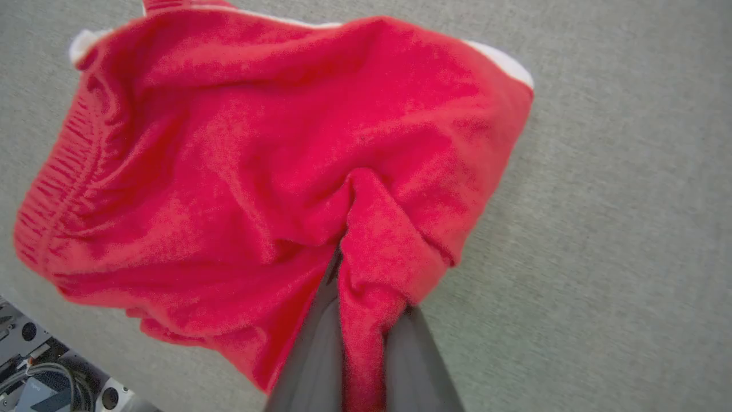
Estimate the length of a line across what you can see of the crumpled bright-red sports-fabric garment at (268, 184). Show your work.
Real size ≈ 14.5 cm
Edges: (230, 361), (304, 23)
Apparent size = √((304 - 230)² + (361 - 23)²) = 346 px
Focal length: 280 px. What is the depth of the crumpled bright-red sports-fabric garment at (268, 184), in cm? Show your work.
Depth = focal length · real size / apparent size = 280 · 14.5 / 346 = 11.7 cm
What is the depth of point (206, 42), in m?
0.121
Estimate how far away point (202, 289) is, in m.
0.114
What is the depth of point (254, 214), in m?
0.111
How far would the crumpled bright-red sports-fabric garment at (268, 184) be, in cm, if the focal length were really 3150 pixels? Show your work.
Depth = focal length · real size / apparent size = 3150 · 14.5 / 346 = 132.0 cm
